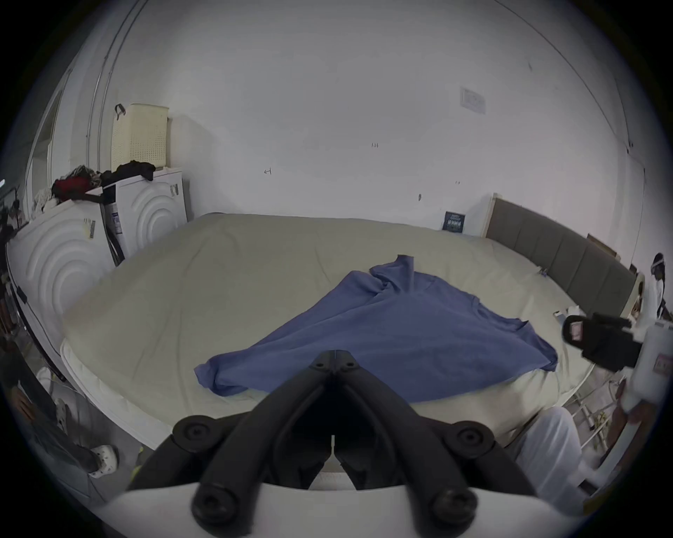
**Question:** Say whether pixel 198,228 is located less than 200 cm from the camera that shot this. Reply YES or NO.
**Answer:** YES.

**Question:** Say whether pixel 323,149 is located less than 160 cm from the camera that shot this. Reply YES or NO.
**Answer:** YES.

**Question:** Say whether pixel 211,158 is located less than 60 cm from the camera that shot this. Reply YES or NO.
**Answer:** NO.

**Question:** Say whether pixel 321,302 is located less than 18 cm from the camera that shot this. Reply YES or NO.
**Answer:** NO.

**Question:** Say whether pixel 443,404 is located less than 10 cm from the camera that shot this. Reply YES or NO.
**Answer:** NO.

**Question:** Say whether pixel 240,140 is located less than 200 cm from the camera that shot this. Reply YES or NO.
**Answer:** YES.

